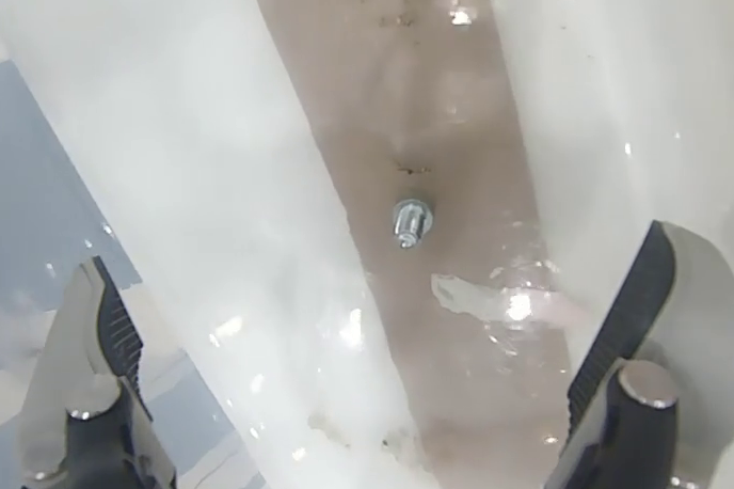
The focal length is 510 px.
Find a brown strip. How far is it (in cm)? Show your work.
Position in the image: (408, 101)
Endpoints: (351, 232), (528, 167)
Size in pixels = √((528 - 351)² + (232 - 167)²) = 189 px
Actual size ≈ 5.7 cm
Depth = focal length · actual size / size in pixels = 510 · 5.7 / 189 = 15.4 cm
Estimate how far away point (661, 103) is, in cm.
13.2
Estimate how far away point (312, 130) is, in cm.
15.5
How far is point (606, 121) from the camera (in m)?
0.137
